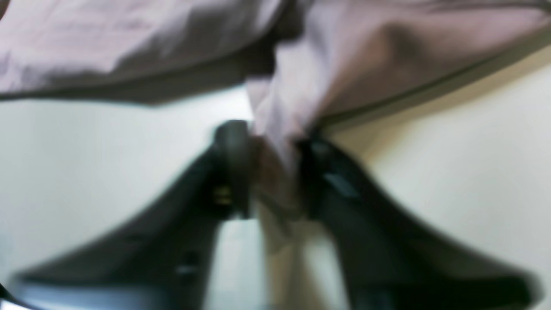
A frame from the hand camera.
Prompt: Of point (25, 212) and point (539, 219), which sits deeper in the scene?
Response: Point (25, 212)

Prompt: From the camera, how far is point (527, 174)?
Response: 9.2 cm

Prompt: Could you work out the distance between point (40, 172) and point (527, 174)?
Response: 25.1 cm

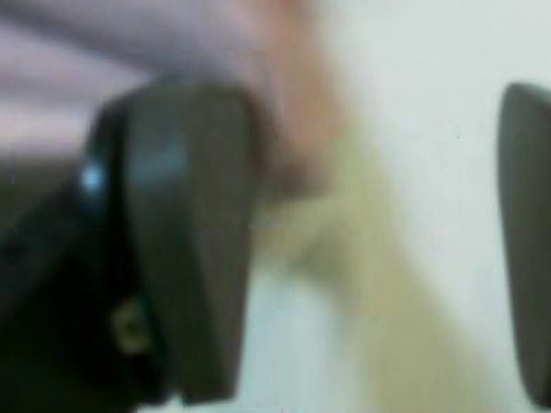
Prompt: Of point (451, 298) and point (100, 224), which sits deeper in the scene?
Response: Point (451, 298)

Prompt: From the camera, how far is point (457, 342)?
Response: 15.8 cm

Prompt: Could you work out the distance between point (100, 224) and point (455, 71)?
Response: 8.6 cm

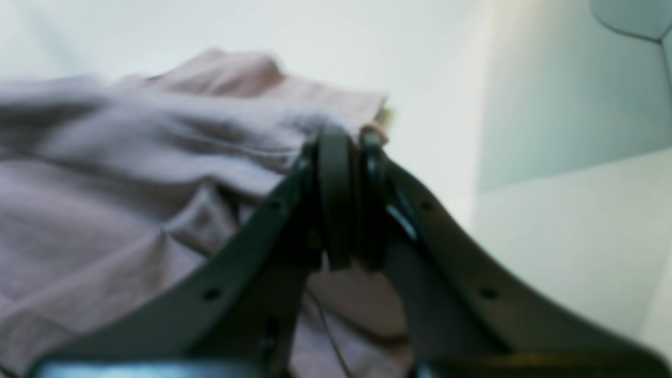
Prompt: From the camera, how far is point (531, 176)?
Response: 23.4 cm

Prompt: Could you work out the distance between point (670, 274) and point (121, 15)?
Response: 47.9 cm

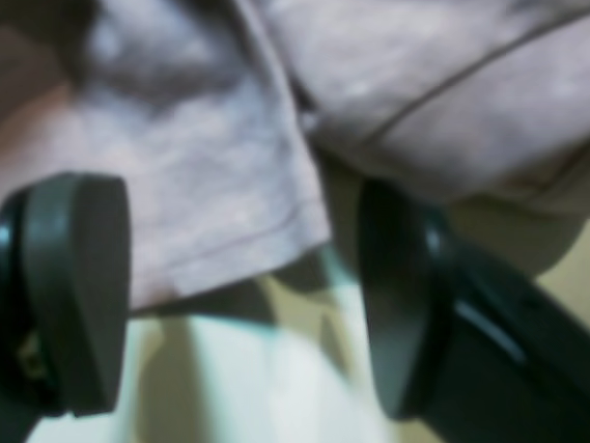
Prompt: From the camera, how far is point (198, 156)?
Response: 14.4 cm

Prompt: Could you work out the distance between point (207, 378) and point (132, 24)?
Response: 9.0 cm

